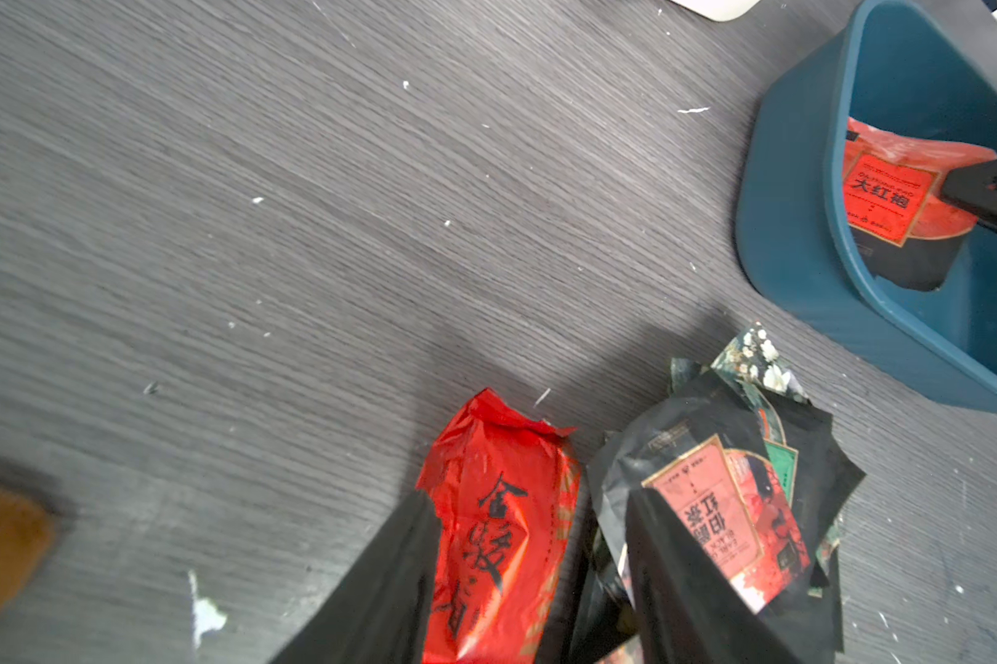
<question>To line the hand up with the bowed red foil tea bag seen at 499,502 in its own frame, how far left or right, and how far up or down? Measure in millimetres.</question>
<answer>To center the bowed red foil tea bag seen at 499,502 on the tool axis, the gripper moves 7 millimetres left and 31 millimetres down.</answer>
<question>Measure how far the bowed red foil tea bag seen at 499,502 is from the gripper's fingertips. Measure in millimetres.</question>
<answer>About 42 millimetres from the bowed red foil tea bag seen at 499,502.</answer>
